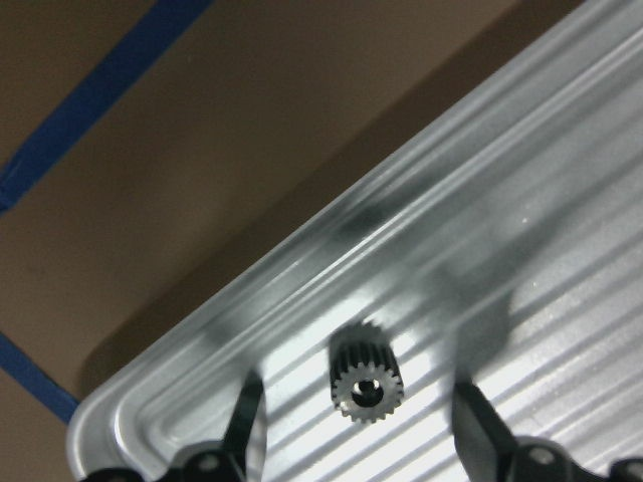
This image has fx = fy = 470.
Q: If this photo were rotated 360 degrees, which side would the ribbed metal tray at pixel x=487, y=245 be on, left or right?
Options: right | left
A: right
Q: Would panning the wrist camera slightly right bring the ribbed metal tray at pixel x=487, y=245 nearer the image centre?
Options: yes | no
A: yes
